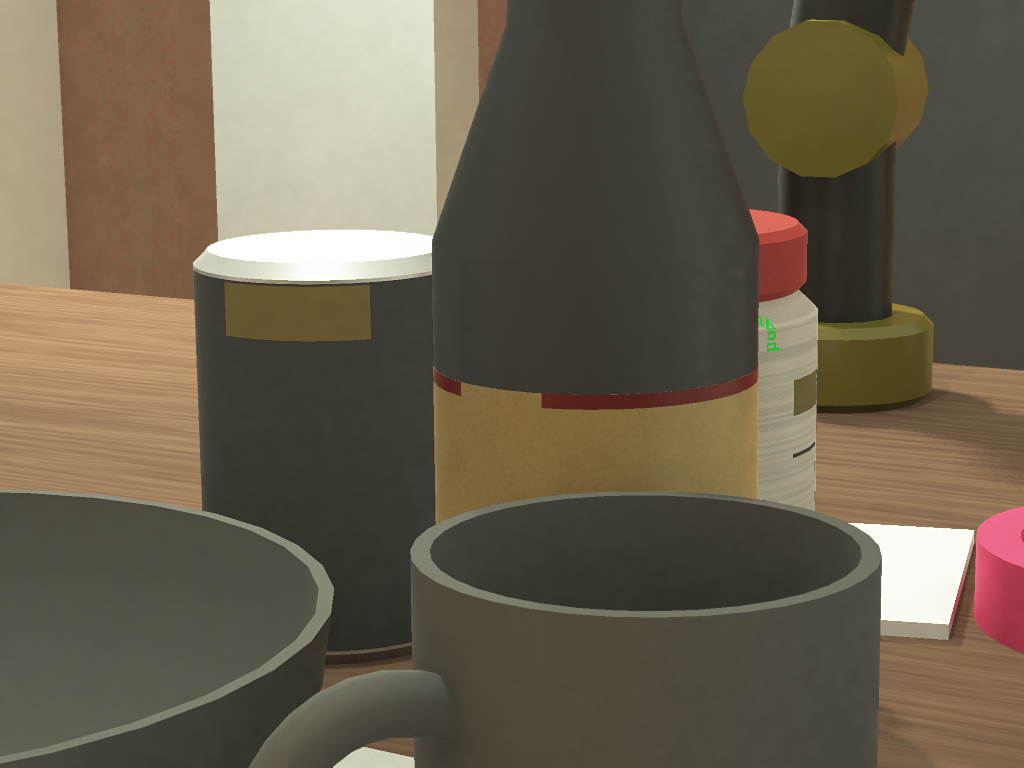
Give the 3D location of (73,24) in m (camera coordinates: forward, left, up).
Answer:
(4.460, 0.856, 0.701)

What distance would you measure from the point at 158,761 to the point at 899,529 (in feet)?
1.322

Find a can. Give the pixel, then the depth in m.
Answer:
(324, 411), 0.602 m

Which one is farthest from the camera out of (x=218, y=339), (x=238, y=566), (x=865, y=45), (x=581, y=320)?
(x=865, y=45)

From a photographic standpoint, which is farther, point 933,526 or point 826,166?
point 826,166

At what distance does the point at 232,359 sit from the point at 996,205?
98.93 inches

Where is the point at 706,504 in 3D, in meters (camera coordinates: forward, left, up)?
(0.384, -0.033, -0.020)

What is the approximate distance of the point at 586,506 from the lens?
0.386m

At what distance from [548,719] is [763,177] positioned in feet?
9.435

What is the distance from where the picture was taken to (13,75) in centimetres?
434.9

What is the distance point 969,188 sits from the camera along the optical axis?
3.021m

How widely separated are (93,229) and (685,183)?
423.1cm

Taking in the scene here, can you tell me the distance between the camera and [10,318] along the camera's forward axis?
1179mm

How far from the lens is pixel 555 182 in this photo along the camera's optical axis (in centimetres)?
39.3

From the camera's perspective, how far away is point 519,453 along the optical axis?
40.0 centimetres

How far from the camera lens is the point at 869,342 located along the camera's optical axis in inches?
36.31

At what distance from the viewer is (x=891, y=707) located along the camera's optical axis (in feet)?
1.910

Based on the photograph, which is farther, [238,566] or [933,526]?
[933,526]
